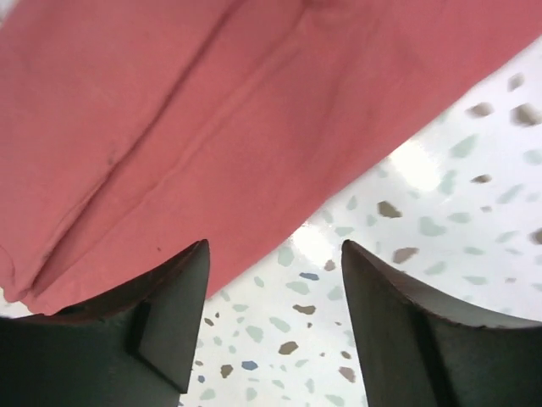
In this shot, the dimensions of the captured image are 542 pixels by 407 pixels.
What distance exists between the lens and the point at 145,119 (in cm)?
25.5

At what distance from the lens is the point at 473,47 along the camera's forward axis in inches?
8.21

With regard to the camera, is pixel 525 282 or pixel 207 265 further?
pixel 525 282

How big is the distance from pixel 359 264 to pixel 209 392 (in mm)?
298

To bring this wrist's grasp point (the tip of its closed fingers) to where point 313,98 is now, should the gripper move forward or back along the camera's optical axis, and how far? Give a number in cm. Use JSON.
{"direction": "forward", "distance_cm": 8.3}

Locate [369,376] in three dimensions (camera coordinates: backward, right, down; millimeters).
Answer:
(-108, 30, 55)

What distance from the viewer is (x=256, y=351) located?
31.8 cm

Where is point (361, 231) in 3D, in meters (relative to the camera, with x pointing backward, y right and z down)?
(-0.262, 0.066, 0.018)

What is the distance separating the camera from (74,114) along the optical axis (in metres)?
0.262

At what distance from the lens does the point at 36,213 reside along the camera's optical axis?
29.8 cm

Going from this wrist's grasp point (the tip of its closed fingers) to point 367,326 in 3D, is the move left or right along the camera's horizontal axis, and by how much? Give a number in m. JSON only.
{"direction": "right", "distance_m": 0.031}

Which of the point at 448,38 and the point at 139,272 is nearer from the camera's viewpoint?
the point at 448,38

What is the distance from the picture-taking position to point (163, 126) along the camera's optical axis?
0.838 feet

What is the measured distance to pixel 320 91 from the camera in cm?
22.9

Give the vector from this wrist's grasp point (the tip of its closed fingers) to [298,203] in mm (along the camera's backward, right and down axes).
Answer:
(-109, 17, -22)

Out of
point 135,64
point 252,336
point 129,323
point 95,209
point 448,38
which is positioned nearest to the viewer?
point 129,323

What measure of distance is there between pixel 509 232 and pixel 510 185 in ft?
0.122

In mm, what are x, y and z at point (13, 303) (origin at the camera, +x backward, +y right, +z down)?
(-341, -273, 99)

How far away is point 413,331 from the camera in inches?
2.90

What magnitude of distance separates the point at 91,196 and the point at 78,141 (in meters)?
0.047

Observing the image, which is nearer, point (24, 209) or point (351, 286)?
point (351, 286)

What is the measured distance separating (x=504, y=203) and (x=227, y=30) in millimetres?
232

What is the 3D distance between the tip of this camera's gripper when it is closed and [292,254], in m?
0.131

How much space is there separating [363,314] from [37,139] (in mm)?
294

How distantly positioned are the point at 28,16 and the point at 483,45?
31.6cm

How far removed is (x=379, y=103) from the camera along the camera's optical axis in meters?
0.224

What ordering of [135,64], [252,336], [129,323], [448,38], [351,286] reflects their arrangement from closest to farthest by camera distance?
[129,323], [351,286], [448,38], [135,64], [252,336]
